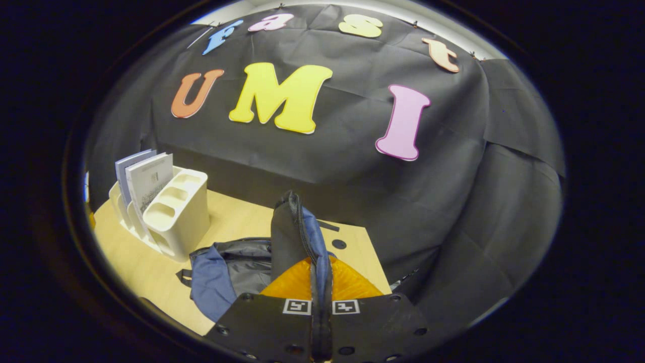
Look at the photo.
Is point (197,197) more in the foreground than point (398,225)? yes
Which object has the greater depth, point (306,128) or point (349,222)? Tell me briefly. Probably point (349,222).
What's the depth to point (415,148)? Tell me briefly. 18.8 in from the camera.
In this picture, how far from the camera is point (254,102)? Tell me briefly. Somewhere near 19.7 in.
Camera distance of point (363,110)? Tell me briefly. Depth: 18.5 in.
How distant is point (349,222) from point (363,110)? Tell me briefly. Estimated: 20.0 in.
